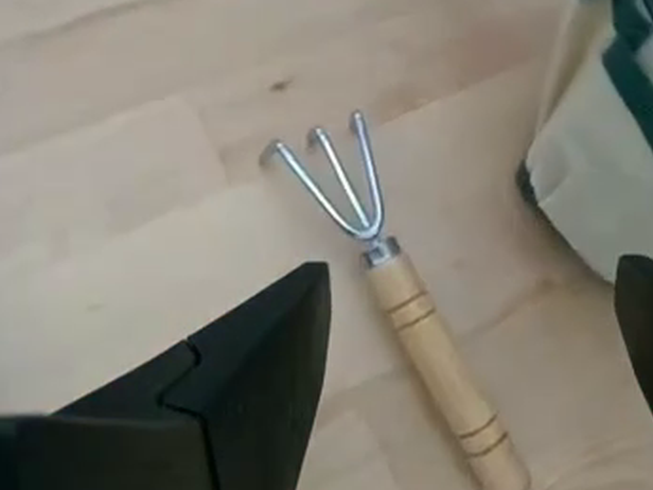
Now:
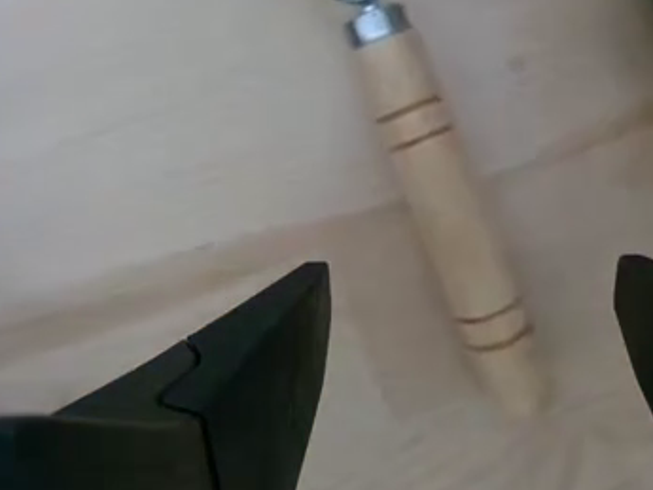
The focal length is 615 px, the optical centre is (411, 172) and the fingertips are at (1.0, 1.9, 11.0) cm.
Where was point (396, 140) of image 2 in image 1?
[403, 322]
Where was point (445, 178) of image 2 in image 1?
[439, 341]
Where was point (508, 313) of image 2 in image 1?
[491, 424]
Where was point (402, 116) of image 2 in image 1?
[405, 306]
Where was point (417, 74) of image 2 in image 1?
[411, 279]
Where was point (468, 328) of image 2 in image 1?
[466, 441]
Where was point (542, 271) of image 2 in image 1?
[505, 396]
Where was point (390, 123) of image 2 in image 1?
[397, 312]
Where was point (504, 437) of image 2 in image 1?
out of view
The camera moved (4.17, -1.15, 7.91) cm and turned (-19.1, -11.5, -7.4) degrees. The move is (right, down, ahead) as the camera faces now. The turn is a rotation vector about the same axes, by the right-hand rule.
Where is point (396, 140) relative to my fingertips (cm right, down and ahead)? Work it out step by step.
In image 1: (403, 322)
Lens distortion: small
Without the rotation = (403, 322) rotated by (19.1, 11.5, 7.4) degrees = (521, 120)
Disparity in x = 521 − 396 = 125 px
Pixels from centre = 521 − 411 = 110 px
Depth = (focal length × move right − pixels from centre × move ahead) / disparity = (615 × 4.17 − 110 × 7.91) / 125 = (2564.55 − 870.1) / 125 = 1694.45 / 125 = 13.6 cm
Right of the camera = (x − centre x) × depth / focal length = (396 − 411) × 13.6 / 615 = -0.3 cm
Down from the camera = (y − centre y) × depth / focal length = (140 − 172) × 13.6 / 615 = -0.7 cm
From the fingertips = (right, down, depth) − fingertips = (-0.3, -0.7, 13.6) − (1.0, 1.9, 11.0) = (-1.3, -2.6, 2.6) cm
If I closed now, would that point be between the fingertips? no
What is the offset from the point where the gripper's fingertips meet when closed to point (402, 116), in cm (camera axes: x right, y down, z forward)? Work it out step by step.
In image 1: (405, 306)
Lens distortion: small
Without the rotation = (405, 306) rotated by (19.1, 11.5, 7.4) degrees = (526, 105)
Disparity in x = 526 − 402 = 124 px
Pixels from centre = 526 − 411 = 115 px
Depth = (focal length × move right − pixels from centre × move ahead) / disparity = (615 × 4.17 − 115 × 7.91) / 124 = (2564.55 − 909.65) / 124 = 1654.9 / 124 = 13.3 cm
Right of the camera = (x − centre x) × depth / focal length = (402 − 411) × 13.3 / 615 = -0.2 cm
Down from the camera = (y − centre y) × depth / focal length = (116 − 172) × 13.3 / 615 = -1.2 cm
From the fingertips = (right, down, depth) − fingertips = (-0.2, -1.2, 13.3) − (1.0, 1.9, 11.0) = (-1.2, -3.1, 2.3) cm
If I closed now, would that point be between the fingertips? no
